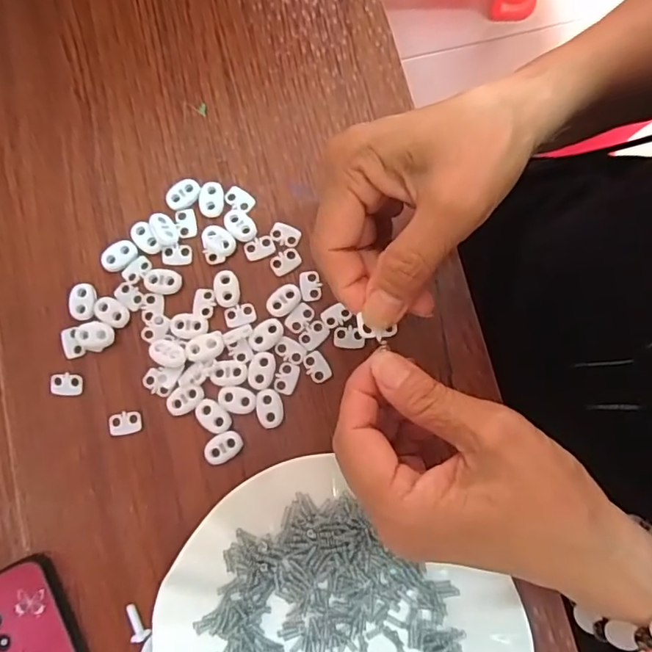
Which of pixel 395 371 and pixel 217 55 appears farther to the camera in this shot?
pixel 217 55

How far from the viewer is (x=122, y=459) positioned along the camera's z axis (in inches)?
12.30

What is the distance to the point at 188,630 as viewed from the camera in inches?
11.00

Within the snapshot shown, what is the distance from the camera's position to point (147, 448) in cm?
31.2

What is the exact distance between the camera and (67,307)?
0.326 meters

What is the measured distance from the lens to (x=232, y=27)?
0.362 m

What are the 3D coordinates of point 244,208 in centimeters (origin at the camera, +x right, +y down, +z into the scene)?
(-5.2, -7.5, 33.4)

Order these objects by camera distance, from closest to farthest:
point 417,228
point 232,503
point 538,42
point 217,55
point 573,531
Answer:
point 573,531
point 417,228
point 232,503
point 217,55
point 538,42

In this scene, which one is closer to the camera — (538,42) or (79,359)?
(79,359)

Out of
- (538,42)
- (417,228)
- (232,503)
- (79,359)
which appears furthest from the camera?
(538,42)

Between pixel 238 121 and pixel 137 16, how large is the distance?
10.4 centimetres

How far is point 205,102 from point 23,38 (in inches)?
5.34

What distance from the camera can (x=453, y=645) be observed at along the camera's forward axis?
28.3 cm

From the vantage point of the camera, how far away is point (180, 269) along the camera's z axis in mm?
330

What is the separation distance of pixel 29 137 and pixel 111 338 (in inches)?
5.96

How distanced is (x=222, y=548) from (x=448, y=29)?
0.947m

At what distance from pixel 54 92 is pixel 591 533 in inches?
15.54

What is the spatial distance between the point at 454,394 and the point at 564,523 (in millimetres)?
60

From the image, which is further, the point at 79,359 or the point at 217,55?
the point at 217,55

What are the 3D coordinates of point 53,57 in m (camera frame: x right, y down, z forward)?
(-0.184, -0.181, 0.357)

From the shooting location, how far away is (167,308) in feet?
1.065

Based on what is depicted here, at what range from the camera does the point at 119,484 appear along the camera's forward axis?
0.310m

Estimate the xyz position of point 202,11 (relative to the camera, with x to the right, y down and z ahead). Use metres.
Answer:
(-0.085, -0.215, 0.362)
